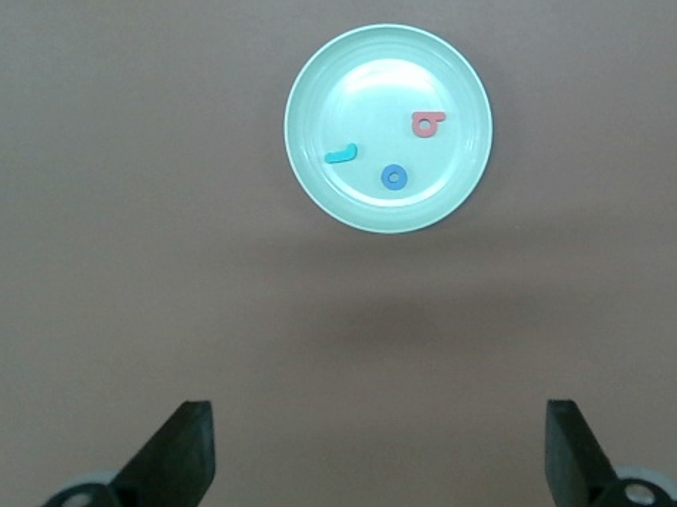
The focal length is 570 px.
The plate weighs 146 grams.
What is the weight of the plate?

146 grams

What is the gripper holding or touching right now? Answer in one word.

Nothing

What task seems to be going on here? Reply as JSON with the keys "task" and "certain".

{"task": "placing small coloured pieces on a plate or picking them off it", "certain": false}

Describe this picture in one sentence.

A pale turquoise plate holding three small coloured pieces, one red, one blue and one teal, sits on a plain greyish-brown surface, with two dark gripper fingers at the bottom corners.

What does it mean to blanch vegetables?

Boil briefly, then cool quickly

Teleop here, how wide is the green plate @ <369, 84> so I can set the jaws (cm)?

About 19.9 cm across.

